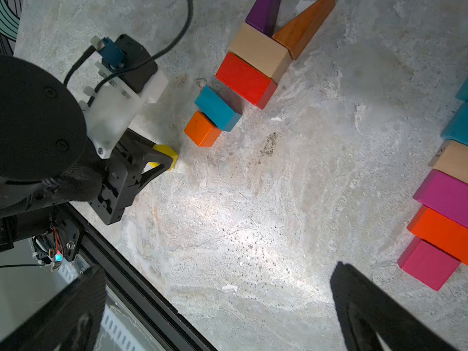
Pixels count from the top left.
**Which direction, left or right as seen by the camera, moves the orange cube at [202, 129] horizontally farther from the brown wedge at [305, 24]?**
Left

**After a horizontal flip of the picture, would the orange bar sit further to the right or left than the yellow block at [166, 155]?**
Left

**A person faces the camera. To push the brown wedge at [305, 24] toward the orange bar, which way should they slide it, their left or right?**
Left

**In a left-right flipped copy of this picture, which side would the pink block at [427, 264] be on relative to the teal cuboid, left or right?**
Left

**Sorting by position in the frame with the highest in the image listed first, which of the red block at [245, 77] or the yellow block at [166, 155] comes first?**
The red block

